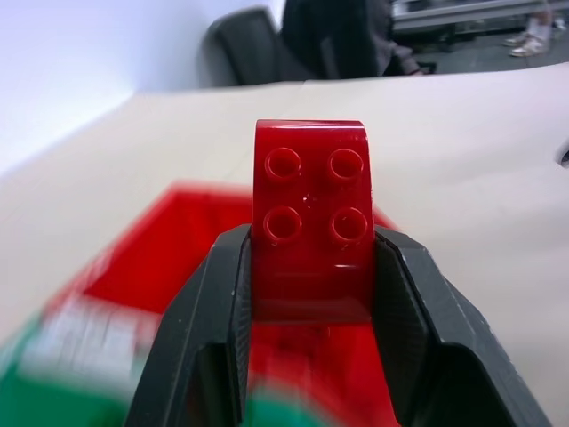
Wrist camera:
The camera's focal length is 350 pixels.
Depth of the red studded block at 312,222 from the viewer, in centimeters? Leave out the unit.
8.8

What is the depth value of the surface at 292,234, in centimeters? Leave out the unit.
8.7

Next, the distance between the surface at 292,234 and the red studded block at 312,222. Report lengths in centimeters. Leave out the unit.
0.6

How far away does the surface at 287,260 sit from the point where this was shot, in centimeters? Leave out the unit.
8.7

